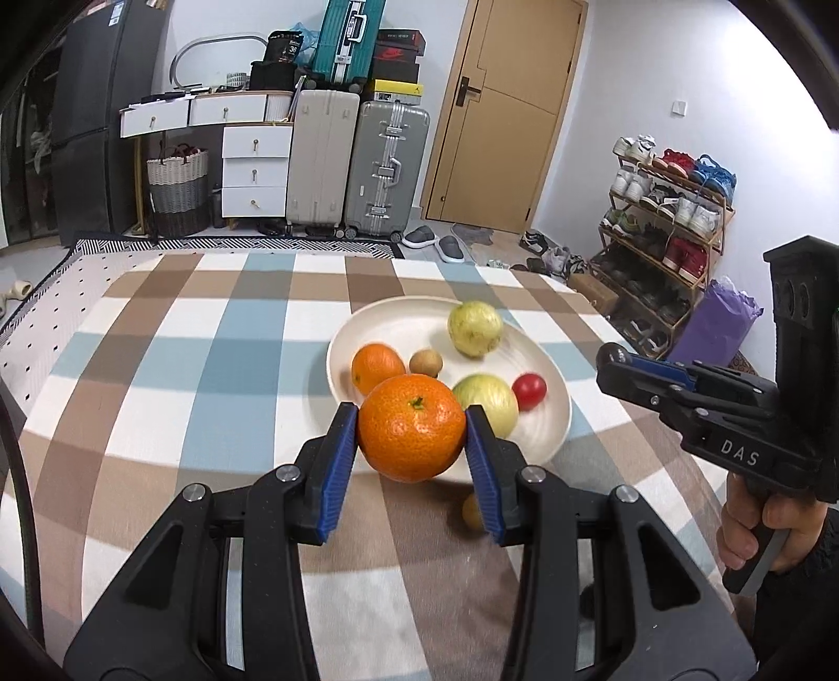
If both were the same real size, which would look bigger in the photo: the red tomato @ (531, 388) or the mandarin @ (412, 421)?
the mandarin
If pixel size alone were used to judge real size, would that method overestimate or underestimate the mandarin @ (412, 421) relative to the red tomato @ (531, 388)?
overestimate
